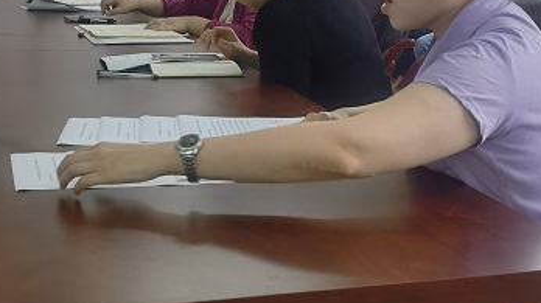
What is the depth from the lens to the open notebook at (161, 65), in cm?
237.0
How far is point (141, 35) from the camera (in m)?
2.838
